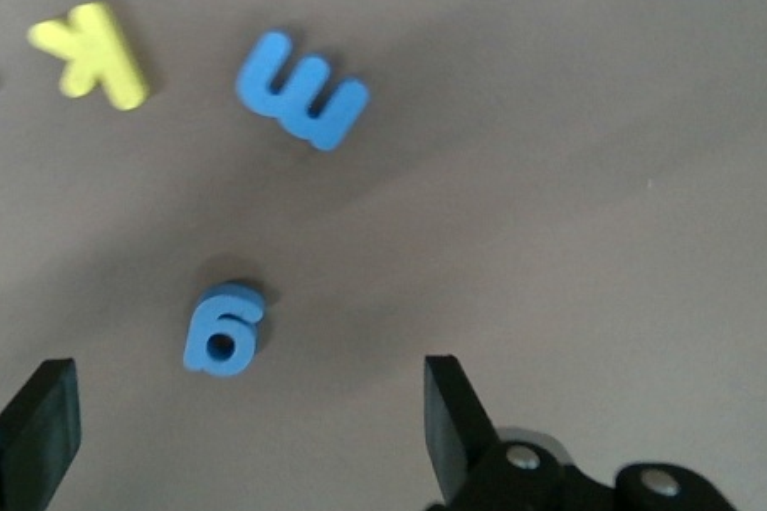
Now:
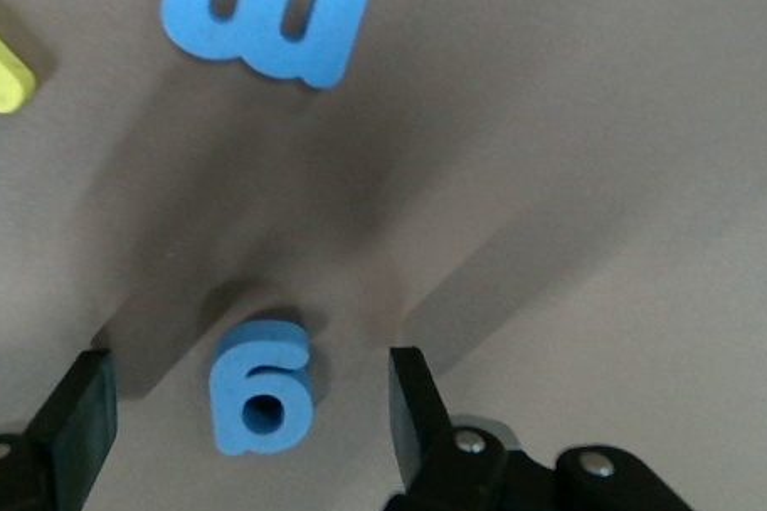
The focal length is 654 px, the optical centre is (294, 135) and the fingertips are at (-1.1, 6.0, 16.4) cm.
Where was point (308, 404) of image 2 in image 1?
[252, 348]
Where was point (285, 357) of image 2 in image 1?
[246, 312]
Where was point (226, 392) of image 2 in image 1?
[201, 325]
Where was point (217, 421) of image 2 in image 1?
[189, 344]
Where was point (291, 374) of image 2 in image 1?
[247, 324]
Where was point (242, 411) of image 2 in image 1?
[207, 341]
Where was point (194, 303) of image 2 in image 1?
[197, 260]
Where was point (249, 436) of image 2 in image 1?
[206, 359]
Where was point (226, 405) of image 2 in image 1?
[198, 335]
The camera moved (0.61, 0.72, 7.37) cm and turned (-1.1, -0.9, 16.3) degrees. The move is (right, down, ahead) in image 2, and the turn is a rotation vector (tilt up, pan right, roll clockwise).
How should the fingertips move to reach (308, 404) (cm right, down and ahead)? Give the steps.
Match in image 1: (252, 348)
Lens distortion: small
With the camera's turn undone = (252, 348) rotated by (1.1, 0.9, -16.3) degrees = (322, 336)
Disparity in y = 336 − 404 = -68 px
Pixels from centre = 336 − 135 = 201 px
Depth = (focal length × move down − pixels from centre × move ahead) / disparity = (654 × 0.72 − 201 × 7.37) / (-68) = (470.88 − 1481.37) / (-68) = -1010.49 / (-68) = 14.9 cm
Right of the camera = (x − centre x) × depth / focal length = (308 − 294) × 14.9 / 654 = 0.3 cm
Down from the camera = (y − centre y) × depth / focal length = (404 − 135) × 14.9 / 654 = 6.1 cm
From the fingertips = (right, down, depth) − fingertips = (0.3, 6.1, 14.9) − (-1.1, 6.0, 16.4) = (1.4, 0.1, -1.5) cm
Would the fingertips close on that exact spot? yes
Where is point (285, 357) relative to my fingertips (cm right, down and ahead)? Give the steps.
Match in image 1: (246, 312)
Lens distortion: small
With the camera's turn undone = (246, 312) rotated by (1.1, 0.9, -16.3) degrees = (306, 304)
Disparity in y = 304 − 357 = -53 px
Pixels from centre = 304 − 135 = 169 px
Depth = (focal length × move down − pixels from centre × move ahead) / disparity = (654 × 0.72 − 169 × 7.37) / (-53) = (470.88 − 1245.53) / (-53) = -774.65 / (-53) = 14.6 cm
Right of the camera = (x − centre x) × depth / focal length = (285 − 294) × 14.6 / 654 = -0.2 cm
Down from the camera = (y − centre y) × depth / focal length = (357 − 135) × 14.6 / 654 = 5.0 cm
From the fingertips = (right, down, depth) − fingertips = (-0.2, 5.0, 14.6) − (-1.1, 6.0, 16.4) = (0.9, -1.0, -1.8) cm
Would the fingertips close on that exact spot? maybe
